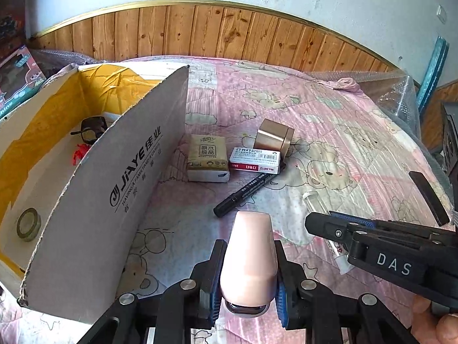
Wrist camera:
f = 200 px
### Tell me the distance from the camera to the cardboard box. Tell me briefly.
Looks like 0.100 metres.

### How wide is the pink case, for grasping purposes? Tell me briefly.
I'd estimate 0.025 metres.

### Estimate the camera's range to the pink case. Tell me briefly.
Approximately 0.085 metres.

